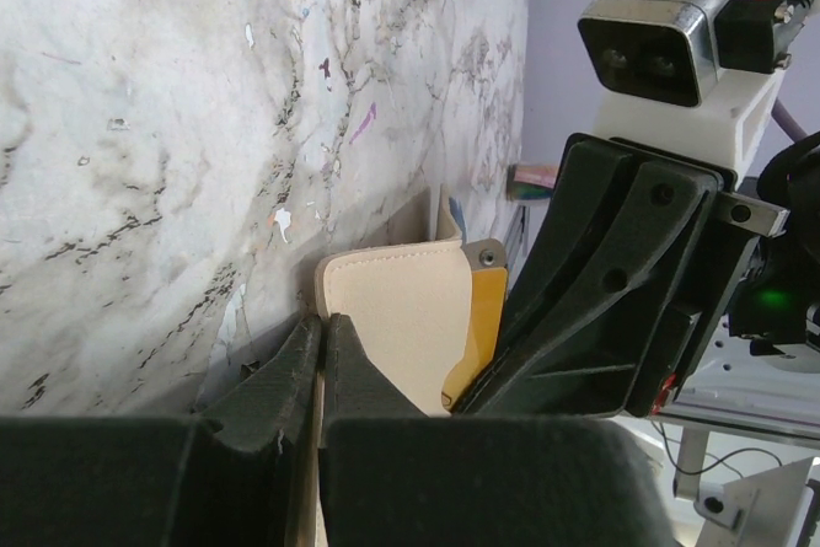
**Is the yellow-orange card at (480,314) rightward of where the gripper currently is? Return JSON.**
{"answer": true}

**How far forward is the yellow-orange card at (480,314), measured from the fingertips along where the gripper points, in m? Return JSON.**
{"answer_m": 0.02}

